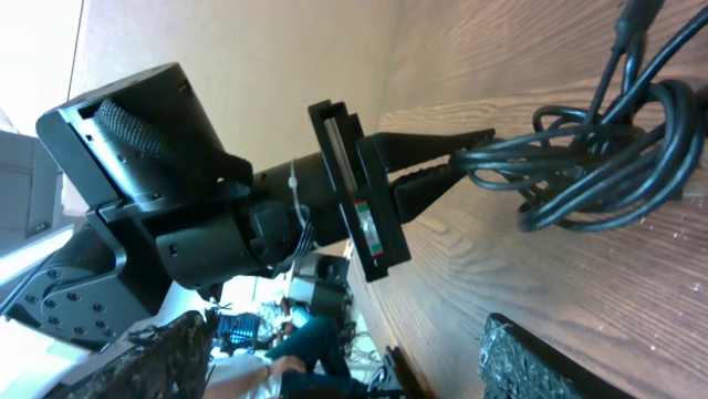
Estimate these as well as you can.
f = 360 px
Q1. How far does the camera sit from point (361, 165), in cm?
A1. Around 19.1 cm.

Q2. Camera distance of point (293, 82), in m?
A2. Close to 0.853 m.

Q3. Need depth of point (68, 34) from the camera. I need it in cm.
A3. 73.7 cm, roughly.

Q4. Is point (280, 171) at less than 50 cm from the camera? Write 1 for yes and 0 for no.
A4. 1

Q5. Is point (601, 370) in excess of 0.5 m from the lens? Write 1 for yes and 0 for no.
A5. 0

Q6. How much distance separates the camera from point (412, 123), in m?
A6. Maybe 0.651 m.

